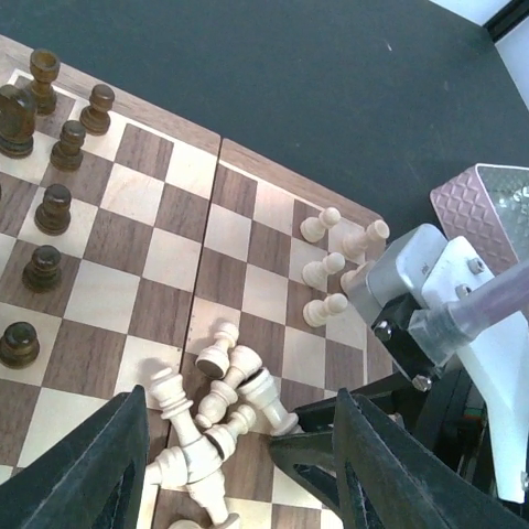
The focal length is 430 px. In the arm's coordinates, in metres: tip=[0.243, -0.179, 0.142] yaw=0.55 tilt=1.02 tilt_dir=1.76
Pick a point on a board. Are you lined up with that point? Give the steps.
Board: at (183, 241)
Going straight down, the gripper lands at: (112, 449)
Error right in the picture ≈ 0.023 m
Error up in the picture ≈ 0.107 m
Picture right, in the arm's axes = (cos(yaw), sin(yaw)) = (cos(0.55), sin(0.55)) = (0.853, 0.523)
Picture up, in the arm's axes = (-sin(yaw), cos(yaw)) = (-0.523, 0.853)
Move = error right × picture right + error up × picture up = 0.023 × (0.853, 0.523) + 0.107 × (-0.523, 0.853) = (-0.036, 0.103) m
New position = tip + move = (0.243, -0.179) + (-0.036, 0.103) = (0.207, -0.076) m
Distance to move = √((-0.036)² + 0.103²) = 0.109 m
Lined up (within 0.02 m)? 0.109 ≥ 0.02, so no
